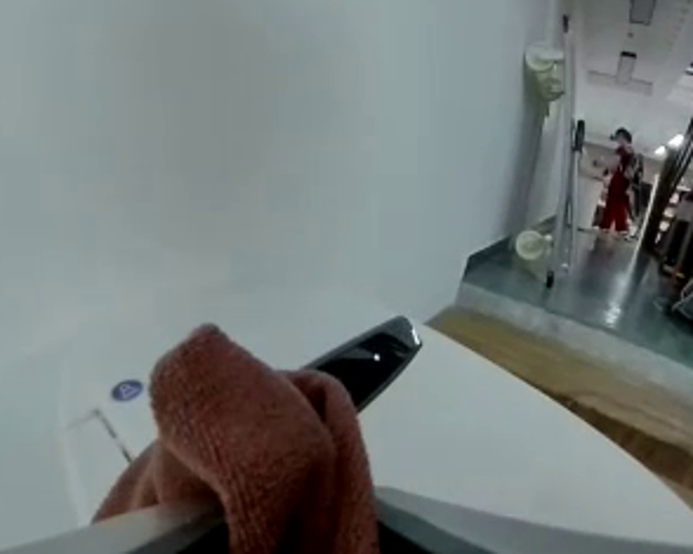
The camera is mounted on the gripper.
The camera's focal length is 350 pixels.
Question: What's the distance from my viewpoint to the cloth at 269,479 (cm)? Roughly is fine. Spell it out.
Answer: Seven centimetres.

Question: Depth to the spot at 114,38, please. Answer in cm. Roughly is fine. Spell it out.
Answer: Twenty-five centimetres.

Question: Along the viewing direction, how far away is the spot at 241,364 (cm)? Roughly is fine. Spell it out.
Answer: Nine centimetres.

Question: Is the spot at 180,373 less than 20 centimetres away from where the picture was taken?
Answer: Yes.

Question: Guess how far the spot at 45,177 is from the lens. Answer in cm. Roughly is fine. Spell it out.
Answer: Twenty-four centimetres.

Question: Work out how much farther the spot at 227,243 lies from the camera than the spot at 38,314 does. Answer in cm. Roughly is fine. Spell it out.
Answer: Seventeen centimetres.

